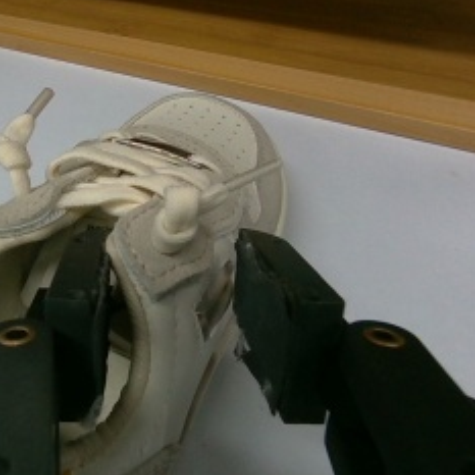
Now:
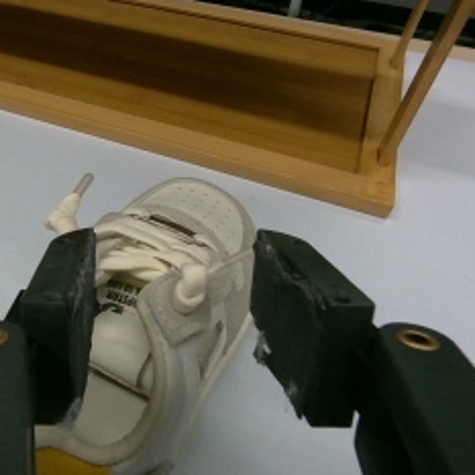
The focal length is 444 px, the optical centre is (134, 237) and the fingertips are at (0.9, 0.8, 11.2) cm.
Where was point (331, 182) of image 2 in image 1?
out of view
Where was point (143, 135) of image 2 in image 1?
[266, 86]
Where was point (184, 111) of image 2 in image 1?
[331, 51]
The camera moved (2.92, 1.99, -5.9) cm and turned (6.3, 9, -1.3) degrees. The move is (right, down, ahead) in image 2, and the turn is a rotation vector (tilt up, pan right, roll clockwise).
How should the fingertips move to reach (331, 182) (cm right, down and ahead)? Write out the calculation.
In image 1: out of view, so can't triangulate
Depth ≈ 24.4 cm
Right of the camera = (x - centre x) × depth / focal length = (331 - 134) × 24.4 / 444 = 10.8 cm
Down from the camera = (y - centre y) × depth / focal length = (182 - 237) × 24.4 / 444 = -3.0 cm
Offset = (right, down, depth) - fingertips = (10.8, -3.0, 24.4) - (0.9, 0.8, 11.2) = (9.9, -3.8, 13.2) cm
Would the fingertips close on that exact spot? no
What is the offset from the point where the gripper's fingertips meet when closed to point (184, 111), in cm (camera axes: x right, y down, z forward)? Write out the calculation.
In image 1: (331, 51)
Lens distortion: small
With the camera's turn undone = (331, 51) rotated by (-6.3, -9, 1.3) degrees = (250, 118)
Parallax in x = 250 - 184 = 66 px
Pixels from centre = 250 - 134 = 116 px
Depth = (focal length × move right - pixels from centre × move ahead) / parallax = (444 × 2.92 - 116 × (-5.9)) / 66 = (1296.48 - (-684.4)) / 66 = 1980.88 / 66 = 30.0 cm
Right of the camera = (x - centre x) × depth / focal length = (184 - 134) × 30.0 / 444 = 3.4 cm
Down from the camera = (y - centre y) × depth / focal length = (111 - 237) × 30.0 / 444 = -8.5 cm
Offset = (right, down, depth) - fingertips = (3.4, -8.5, 30.0) - (0.9, 0.8, 11.2) = (2.5, -9.3, 18.8) cm
Would the fingertips close on that exact spot? no
